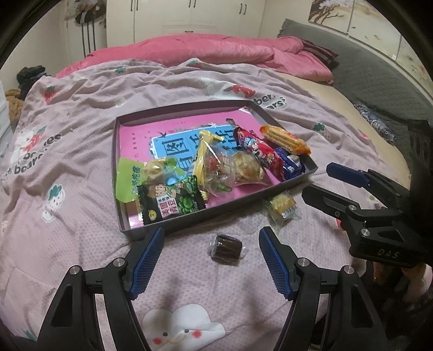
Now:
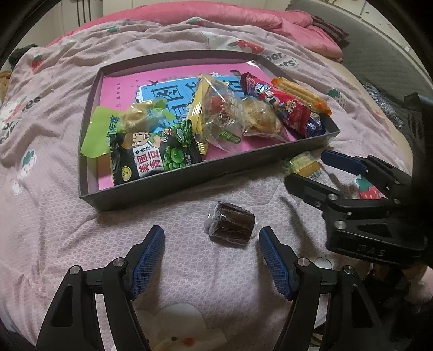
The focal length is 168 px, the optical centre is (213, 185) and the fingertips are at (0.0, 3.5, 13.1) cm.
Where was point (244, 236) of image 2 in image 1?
[235, 257]
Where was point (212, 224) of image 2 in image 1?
[213, 249]
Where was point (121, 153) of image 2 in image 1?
[147, 200]
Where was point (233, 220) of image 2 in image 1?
[227, 246]
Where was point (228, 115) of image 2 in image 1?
[222, 172]
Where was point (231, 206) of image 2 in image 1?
[226, 236]
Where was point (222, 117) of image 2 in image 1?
[218, 174]
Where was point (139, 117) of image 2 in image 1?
[157, 172]
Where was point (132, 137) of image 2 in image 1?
[155, 189]
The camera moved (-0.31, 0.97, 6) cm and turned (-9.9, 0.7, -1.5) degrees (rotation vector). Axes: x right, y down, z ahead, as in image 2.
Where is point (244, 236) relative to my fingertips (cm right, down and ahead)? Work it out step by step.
In image 1: (235, 257)
Lens distortion: small
Corrected for the turn = (235, 257) rotated by (9.9, -0.7, 1.5) degrees = (230, 225)
Parallax in x = 230 − 244 = -14 px
Pixels from centre = 230 − 213 = 17 px
Depth = (focal length × move right − pixels from centre × move ahead) ÷ parallax = (168 × (-0.31) − 17 × 6) ÷ (-14) = (-52.08 − 102) ÷ (-14) = -154.08 ÷ (-14) = 11.0 cm
Right of the camera ≈ 2.1 cm
Down from the camera ≈ 3.5 cm
From the fingertips = (right, down, depth) − fingertips = (2.1, 3.5, 11.0) − (0.0, 3.5, 13.1) = (2.1, 0.0, -2.1) cm
Between the fingers? maybe
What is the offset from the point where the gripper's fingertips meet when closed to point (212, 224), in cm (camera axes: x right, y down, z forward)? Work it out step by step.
In image 1: (213, 249)
Lens distortion: small
Corrected for the turn = (213, 249) rotated by (9.9, -0.7, 1.5) degrees = (210, 217)
Parallax in y = 217 − 224 = -7 px, too small to triangulate
Depth by eye ≈ 12.0 cm
Right of the camera = (x − centre x) × depth ÷ focal length = (212 − 213) × 12.0 ÷ 168 = -0.1 cm
Down from the camera = (y − centre y) × depth ÷ focal length = (224 − 185) × 12.0 ÷ 168 = 2.8 cm
From the fingertips = (right, down, depth) − fingertips = (-0.1, 2.8, 12.0) − (0.0, 3.5, 13.1) = (-0.1, -0.7, -1.1) cm
Between the fingers? yes
